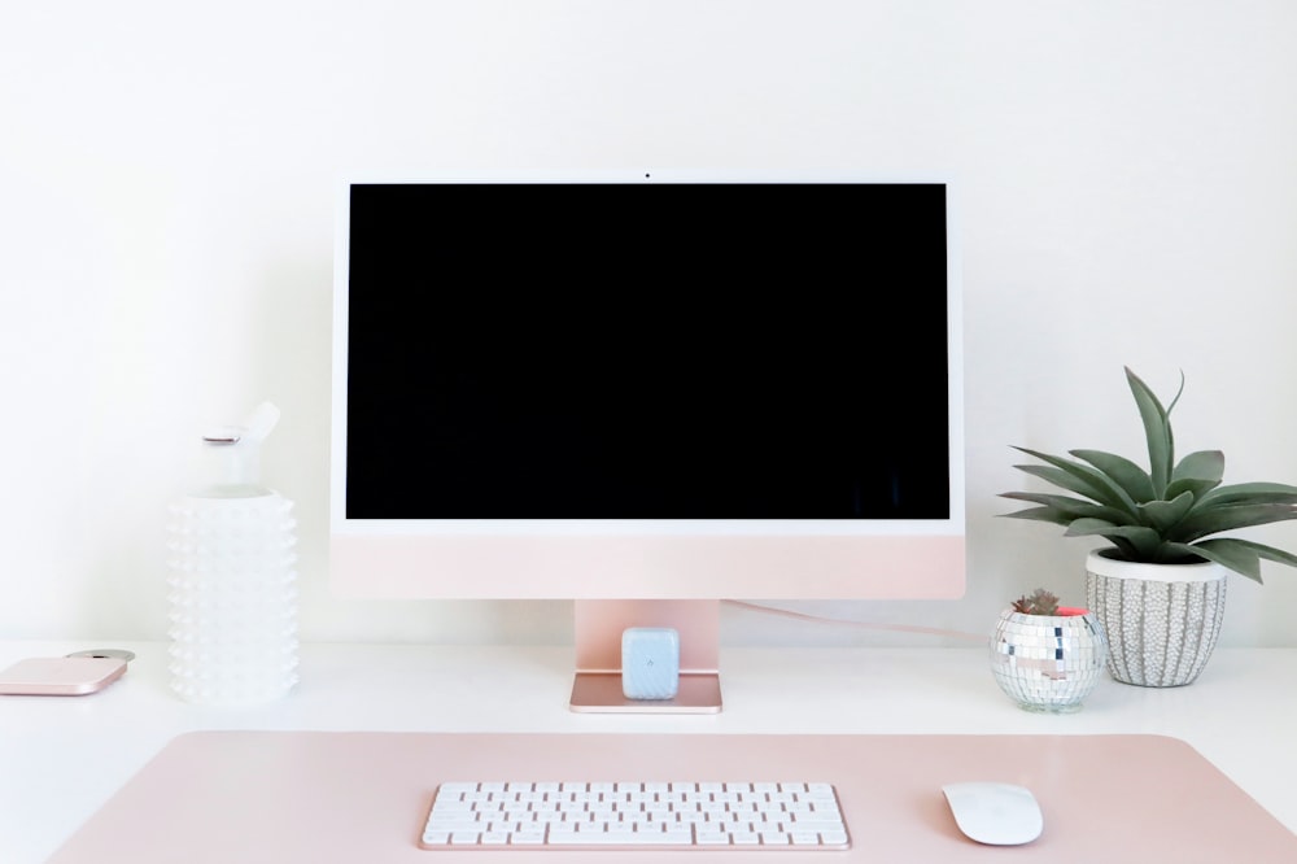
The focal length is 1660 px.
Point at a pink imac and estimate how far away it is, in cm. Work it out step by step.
Pixel: (647, 398)
Endpoints: (336, 398), (959, 398)
Size in the image = 959 - 336 = 623 px
Real size ≈ 51.0 cm
Distance from the camera = focal length * real size / size in the image = 1660 * 51.0 / 623 = 135.9 cm
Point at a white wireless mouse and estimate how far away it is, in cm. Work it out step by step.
Pixel: (995, 811)
Endpoints: (942, 790), (1043, 827)
Size in the image = sqrt((1043 - 942)^2 + (827 - 790)^2) = 108 px
Real size ≈ 7.3 cm
Distance from the camera = focal length * real size / size in the image = 1660 * 7.3 / 108 = 112.2 cm
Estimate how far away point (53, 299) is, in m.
1.57
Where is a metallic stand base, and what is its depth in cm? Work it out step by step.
Pixel: (619, 703)
Endpoints: (572, 694), (720, 696)
Size in the image = sqrt((720 - 572)^2 + (696 - 694)^2) = 148 px
Real size ≈ 12.2 cm
Distance from the camera = focal length * real size / size in the image = 1660 * 12.2 / 148 = 136.8 cm
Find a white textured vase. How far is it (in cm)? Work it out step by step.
Pixel: (232, 600)
Endpoints: (232, 498), (232, 703)
Size in the image = 703 - 498 = 205 px
Real size ≈ 16.8 cm
Distance from the camera = focal length * real size / size in the image = 1660 * 16.8 / 205 = 136.0 cm
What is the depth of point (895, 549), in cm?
135.3
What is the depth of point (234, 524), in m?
1.36
